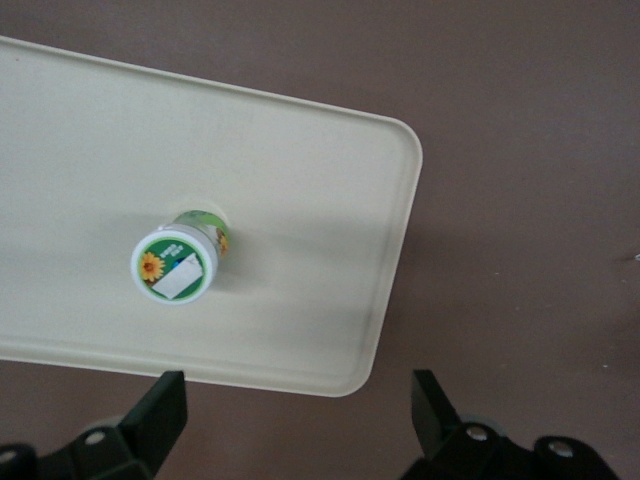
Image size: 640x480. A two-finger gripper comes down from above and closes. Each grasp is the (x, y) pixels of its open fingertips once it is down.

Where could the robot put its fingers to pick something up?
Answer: [[142, 220], [224, 286]]

